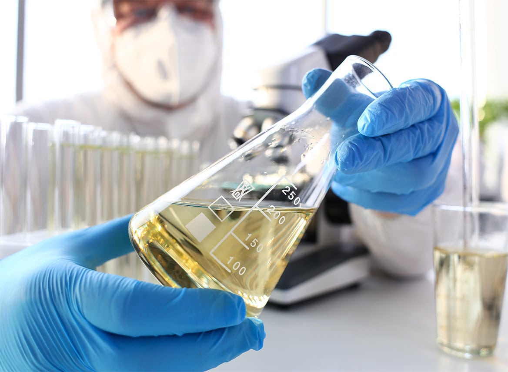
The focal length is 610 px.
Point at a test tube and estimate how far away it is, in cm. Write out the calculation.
Position in the image: (128, 196)
Edge pixels: (128, 135), (129, 277)
Span in the image = sqrt((129 - 128)^2 + (277 - 135)^2) = 142 px
Actual span ≈ 12.6 cm
Depth = focal length * actual span / span in the image = 610 * 12.6 / 142 = 54.1 cm
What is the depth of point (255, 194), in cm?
33.9
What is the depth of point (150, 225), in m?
0.33
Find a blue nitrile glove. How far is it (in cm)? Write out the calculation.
Position in the image: (393, 146)
Edge pixels: (392, 212), (395, 88)
Span in the image = sqrt((395 - 392)^2 + (212 - 88)^2) = 124 px
Actual span ≈ 8.5 cm
Depth = focal length * actual span / span in the image = 610 * 8.5 / 124 = 41.8 cm
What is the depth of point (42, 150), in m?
0.50
